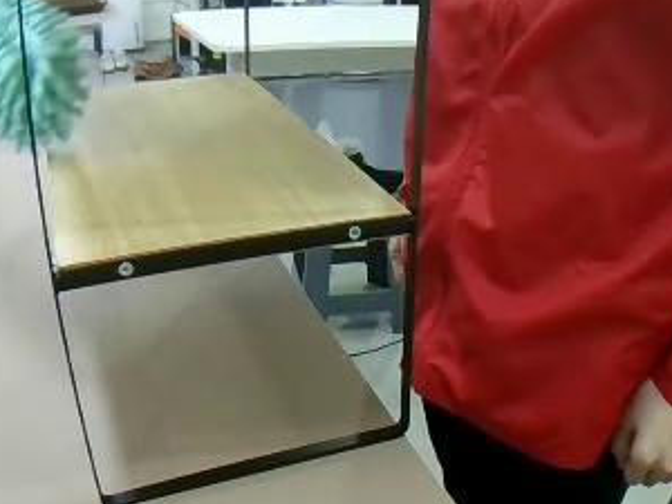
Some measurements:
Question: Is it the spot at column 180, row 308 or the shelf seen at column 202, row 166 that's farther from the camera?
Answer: The spot at column 180, row 308 is the farther one.

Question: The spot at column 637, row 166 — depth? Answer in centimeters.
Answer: Estimated at 50.3 cm.

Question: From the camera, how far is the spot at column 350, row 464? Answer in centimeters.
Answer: Somewhere near 51.5 cm.

